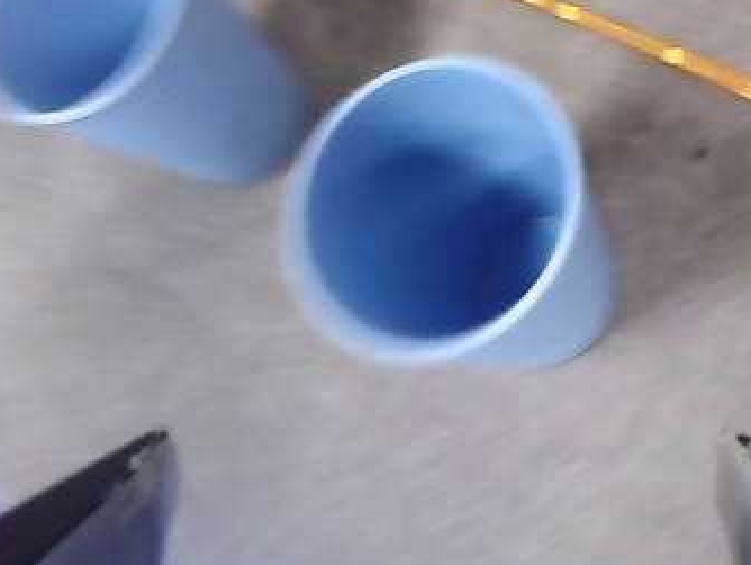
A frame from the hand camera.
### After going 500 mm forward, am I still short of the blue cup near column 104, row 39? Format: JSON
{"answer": false}

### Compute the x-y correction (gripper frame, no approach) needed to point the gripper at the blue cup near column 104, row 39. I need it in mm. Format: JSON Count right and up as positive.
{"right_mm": -136, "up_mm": 12}

